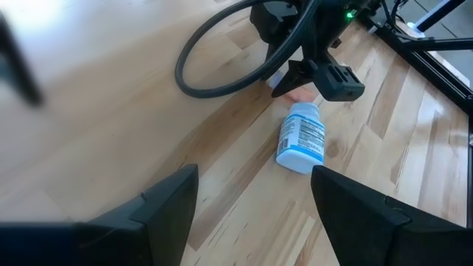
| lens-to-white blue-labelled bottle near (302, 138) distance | 0.275 meters |
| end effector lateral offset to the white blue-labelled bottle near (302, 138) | Right by 0.063 meters |
